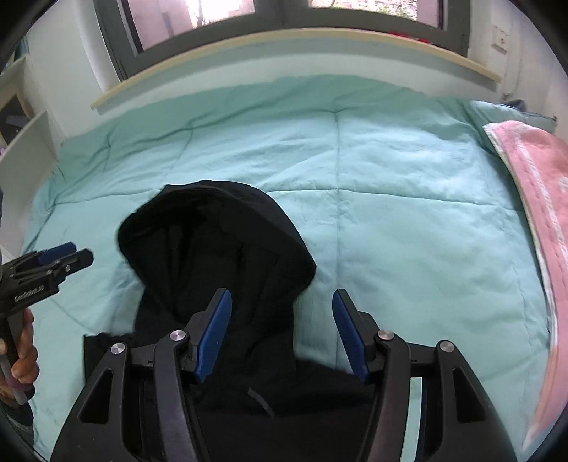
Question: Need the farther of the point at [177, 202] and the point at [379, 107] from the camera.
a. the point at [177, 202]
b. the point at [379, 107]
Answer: b

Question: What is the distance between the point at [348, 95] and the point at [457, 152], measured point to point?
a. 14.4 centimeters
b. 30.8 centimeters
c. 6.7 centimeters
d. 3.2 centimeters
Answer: b

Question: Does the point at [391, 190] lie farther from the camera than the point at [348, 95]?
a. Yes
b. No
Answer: b

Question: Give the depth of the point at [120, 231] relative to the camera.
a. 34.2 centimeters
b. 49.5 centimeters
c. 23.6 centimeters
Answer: c

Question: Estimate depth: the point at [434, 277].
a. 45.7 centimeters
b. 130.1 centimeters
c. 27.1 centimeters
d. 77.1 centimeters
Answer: c

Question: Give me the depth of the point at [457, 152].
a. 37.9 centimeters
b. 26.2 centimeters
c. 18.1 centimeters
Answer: a

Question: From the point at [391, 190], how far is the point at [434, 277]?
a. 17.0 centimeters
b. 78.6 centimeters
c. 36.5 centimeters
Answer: a

